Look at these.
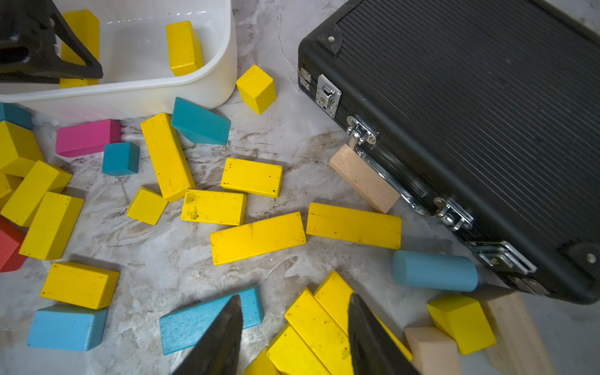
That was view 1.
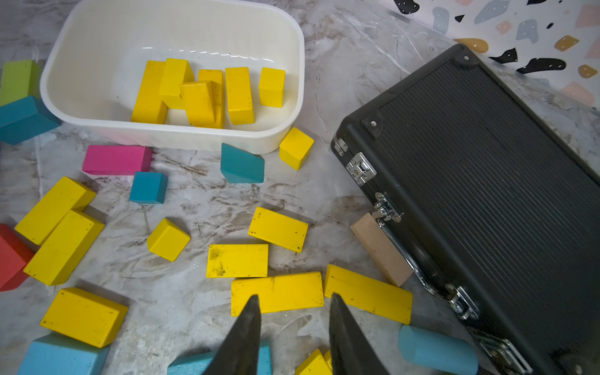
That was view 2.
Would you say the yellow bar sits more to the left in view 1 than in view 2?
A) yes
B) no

A) yes

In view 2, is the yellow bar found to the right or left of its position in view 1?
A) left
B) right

B) right

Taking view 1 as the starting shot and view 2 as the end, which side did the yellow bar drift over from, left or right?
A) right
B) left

B) left

